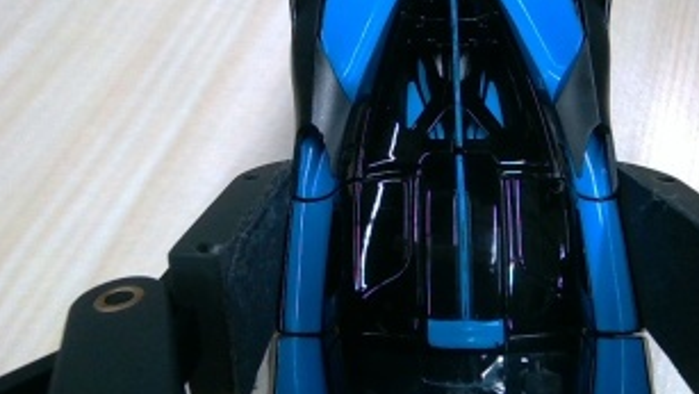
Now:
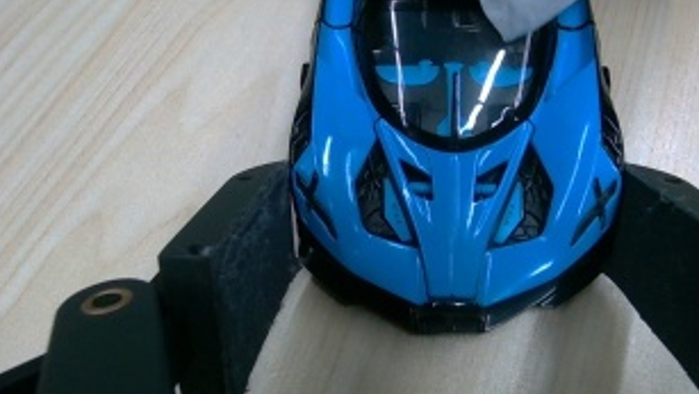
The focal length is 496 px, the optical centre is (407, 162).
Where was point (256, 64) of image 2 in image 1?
hidden
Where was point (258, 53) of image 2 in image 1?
hidden
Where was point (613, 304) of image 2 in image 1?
out of view
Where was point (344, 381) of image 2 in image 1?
out of view
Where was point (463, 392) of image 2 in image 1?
out of view
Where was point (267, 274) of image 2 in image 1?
on the gripper
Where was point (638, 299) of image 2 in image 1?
on the gripper
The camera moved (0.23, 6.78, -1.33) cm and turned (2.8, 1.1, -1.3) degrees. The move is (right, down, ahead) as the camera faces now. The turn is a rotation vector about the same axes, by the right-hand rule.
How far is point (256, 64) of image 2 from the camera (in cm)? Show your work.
Same point in image 1: hidden, so can't triangulate
Depth: about 14.0 cm
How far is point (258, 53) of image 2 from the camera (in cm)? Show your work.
Same point in image 1: hidden, so can't triangulate
Depth: about 14.1 cm
